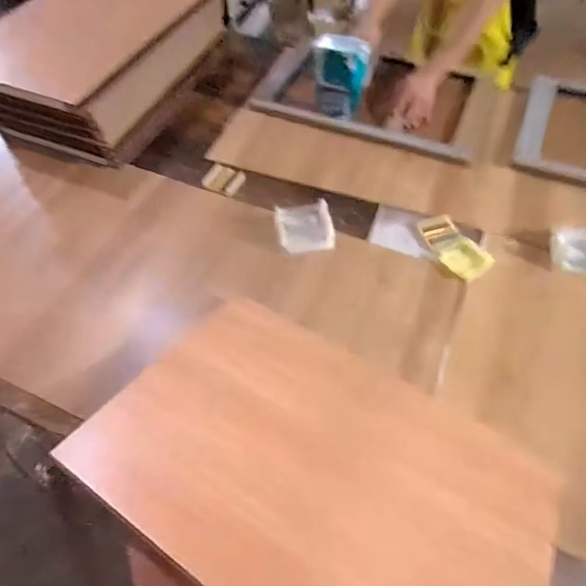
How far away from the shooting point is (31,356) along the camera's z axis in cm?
70.1

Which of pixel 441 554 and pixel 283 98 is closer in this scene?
pixel 441 554

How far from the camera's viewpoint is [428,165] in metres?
0.96

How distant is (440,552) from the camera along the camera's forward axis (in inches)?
19.87

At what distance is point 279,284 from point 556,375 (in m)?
0.49

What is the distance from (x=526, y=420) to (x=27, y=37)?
1.30 metres

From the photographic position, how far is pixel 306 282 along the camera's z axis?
78.3 centimetres

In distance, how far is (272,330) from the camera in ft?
2.30

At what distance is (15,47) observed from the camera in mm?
963

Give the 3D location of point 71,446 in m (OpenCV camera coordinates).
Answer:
(-0.280, 0.194, 0.534)

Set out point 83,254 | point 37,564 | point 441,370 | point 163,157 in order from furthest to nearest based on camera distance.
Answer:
point 37,564
point 163,157
point 83,254
point 441,370

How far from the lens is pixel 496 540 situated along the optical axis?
1.606ft

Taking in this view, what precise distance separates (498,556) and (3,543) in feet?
4.72

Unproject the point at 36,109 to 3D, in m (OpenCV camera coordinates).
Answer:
(-0.562, -0.403, 0.925)

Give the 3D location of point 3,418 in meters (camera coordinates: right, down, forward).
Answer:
(-0.909, 0.394, 1.327)

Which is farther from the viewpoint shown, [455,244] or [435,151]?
[435,151]

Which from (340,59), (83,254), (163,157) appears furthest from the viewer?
(163,157)

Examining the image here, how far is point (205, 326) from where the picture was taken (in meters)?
0.67

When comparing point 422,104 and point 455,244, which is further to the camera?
point 422,104

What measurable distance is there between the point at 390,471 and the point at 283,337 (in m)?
0.26

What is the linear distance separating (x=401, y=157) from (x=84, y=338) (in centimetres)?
77.2

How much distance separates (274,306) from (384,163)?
463mm

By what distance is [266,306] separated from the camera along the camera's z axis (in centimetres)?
74.0
